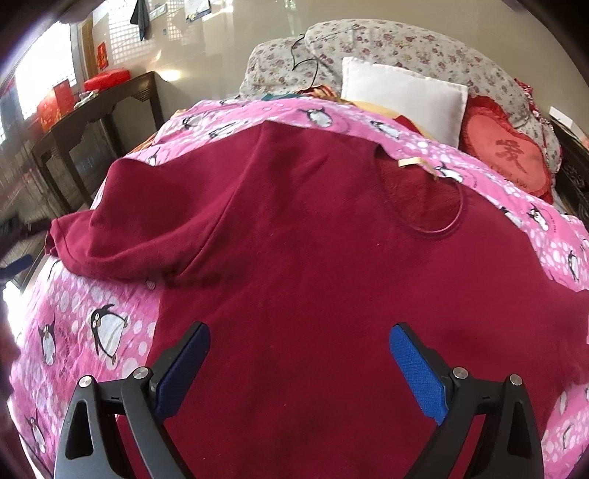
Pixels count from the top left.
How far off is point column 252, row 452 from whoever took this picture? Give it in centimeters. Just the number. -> 10.5
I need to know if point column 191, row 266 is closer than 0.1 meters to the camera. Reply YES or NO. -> NO
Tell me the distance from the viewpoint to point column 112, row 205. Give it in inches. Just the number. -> 6.3
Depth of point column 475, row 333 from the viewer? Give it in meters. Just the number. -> 0.126
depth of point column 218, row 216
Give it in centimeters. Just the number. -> 17.2
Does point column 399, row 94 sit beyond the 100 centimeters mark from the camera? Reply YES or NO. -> NO
